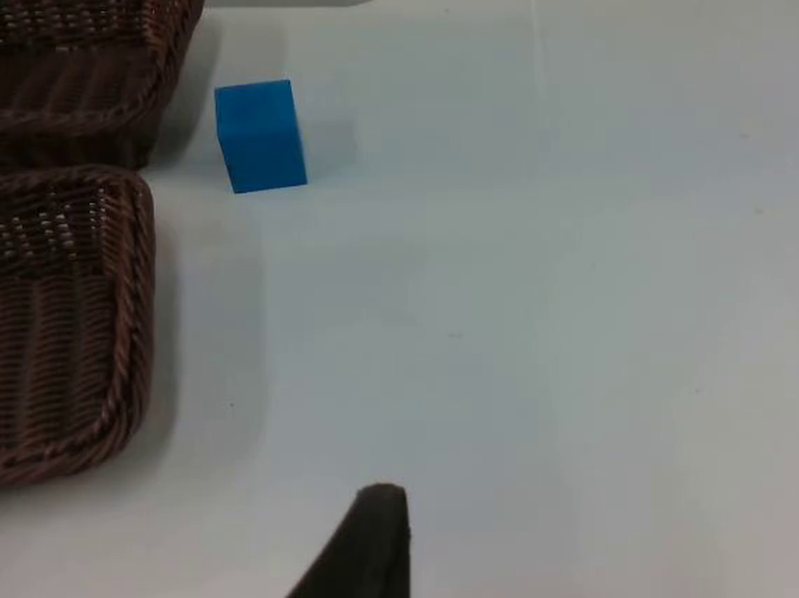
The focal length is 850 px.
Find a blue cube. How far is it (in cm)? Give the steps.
Position in the image: (262, 136)
Opposite edges: (251, 83), (266, 189)
Apparent size = √((266 − 251)² + (189 − 83)²) = 107 px
True size ≈ 6.8 cm
Distance from the camera = focal length × true size ÷ apparent size = 850 × 6.8 ÷ 107 = 54.0 cm
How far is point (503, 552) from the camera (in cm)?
40.2
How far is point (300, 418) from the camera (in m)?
0.451
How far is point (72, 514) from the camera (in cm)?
41.8
